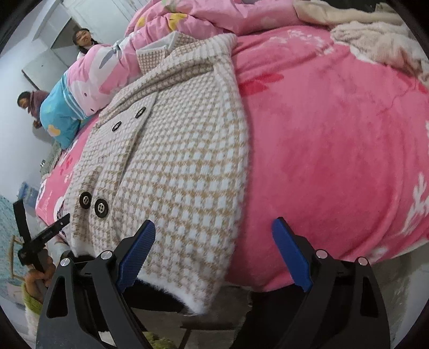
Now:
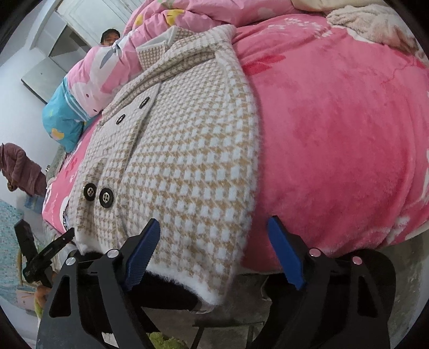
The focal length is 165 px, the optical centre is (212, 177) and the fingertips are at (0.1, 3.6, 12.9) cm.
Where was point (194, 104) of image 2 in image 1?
[188, 123]
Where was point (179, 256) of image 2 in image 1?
[169, 269]
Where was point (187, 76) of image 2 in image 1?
[183, 89]
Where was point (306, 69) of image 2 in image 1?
[302, 93]
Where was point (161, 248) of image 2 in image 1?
[153, 261]
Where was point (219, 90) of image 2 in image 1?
[214, 110]
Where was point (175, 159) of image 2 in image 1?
[167, 181]
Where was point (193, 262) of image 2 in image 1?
[182, 276]
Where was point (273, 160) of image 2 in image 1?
[258, 193]
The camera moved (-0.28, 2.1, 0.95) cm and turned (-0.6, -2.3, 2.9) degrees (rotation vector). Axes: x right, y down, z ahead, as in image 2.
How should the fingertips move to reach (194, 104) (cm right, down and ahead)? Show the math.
Same point in image 1: (188, 123)
Lens distortion: too large to triangulate
Depth ~ 18.0 cm
Right of the camera ~ -2.1 cm
Down from the camera ~ -8.6 cm
Offset = (right, down, depth) - fingertips = (-2.1, -8.6, 18.0) - (0.1, 3.6, 12.9) = (-2.2, -12.2, 5.1) cm
If I closed now, would that point be between the fingertips? no
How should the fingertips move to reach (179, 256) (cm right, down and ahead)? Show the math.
Same point in image 1: (169, 269)
Lens distortion: too large to triangulate
Depth ~ 13.4 cm
Right of the camera ~ -2.9 cm
Down from the camera ~ 7.0 cm
Offset = (right, down, depth) - fingertips = (-2.9, 7.0, 13.4) - (0.1, 3.6, 12.9) = (-3.0, 3.4, 0.5) cm
If I closed now, would that point be between the fingertips? no
